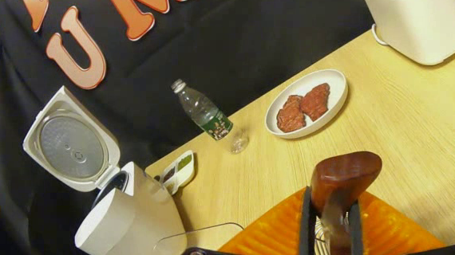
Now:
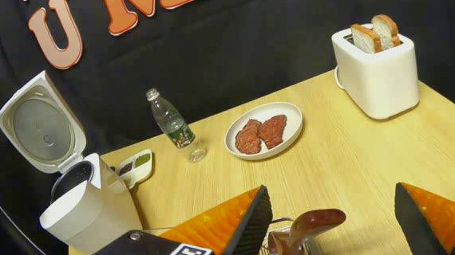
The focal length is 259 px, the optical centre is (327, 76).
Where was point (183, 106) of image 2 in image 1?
[220, 99]
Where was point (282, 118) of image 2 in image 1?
[324, 87]
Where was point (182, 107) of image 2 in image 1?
[217, 99]
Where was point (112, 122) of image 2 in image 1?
[154, 133]
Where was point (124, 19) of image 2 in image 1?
[141, 22]
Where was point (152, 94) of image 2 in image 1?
[178, 85]
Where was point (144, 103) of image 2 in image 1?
[173, 98]
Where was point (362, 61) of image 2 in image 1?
out of view
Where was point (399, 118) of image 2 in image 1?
out of view
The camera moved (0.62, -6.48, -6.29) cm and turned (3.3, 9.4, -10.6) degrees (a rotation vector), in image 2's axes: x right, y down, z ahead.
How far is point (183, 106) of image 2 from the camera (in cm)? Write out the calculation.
Same point in image 1: (220, 99)
Lens distortion: too large to triangulate
Depth by eye ≈ 76.7 cm
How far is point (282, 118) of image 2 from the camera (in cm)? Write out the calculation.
Same point in image 1: (324, 87)
Lens distortion: too large to triangulate
Depth by eye ≈ 60.2 cm
